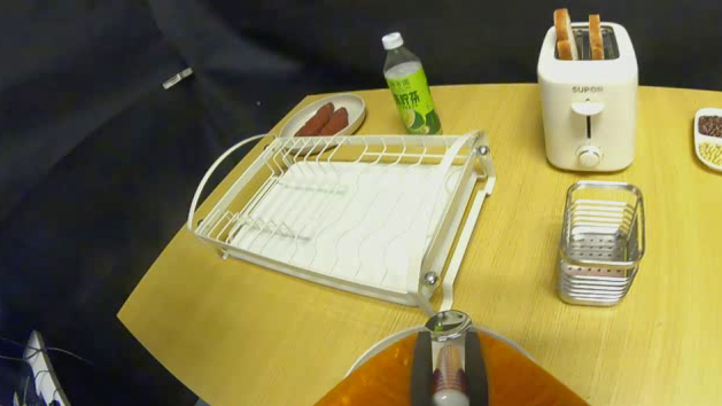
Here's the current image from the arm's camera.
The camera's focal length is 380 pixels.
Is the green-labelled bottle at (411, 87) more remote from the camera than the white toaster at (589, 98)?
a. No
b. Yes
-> b
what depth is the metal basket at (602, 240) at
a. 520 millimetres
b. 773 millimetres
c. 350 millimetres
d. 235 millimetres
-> c
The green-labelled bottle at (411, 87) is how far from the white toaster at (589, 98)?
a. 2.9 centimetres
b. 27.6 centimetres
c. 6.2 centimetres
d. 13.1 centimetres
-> b
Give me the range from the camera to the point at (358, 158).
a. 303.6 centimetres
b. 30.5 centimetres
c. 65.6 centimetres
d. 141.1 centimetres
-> c
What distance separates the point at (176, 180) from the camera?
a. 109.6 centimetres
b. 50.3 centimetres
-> a
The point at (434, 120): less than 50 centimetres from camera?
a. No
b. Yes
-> a
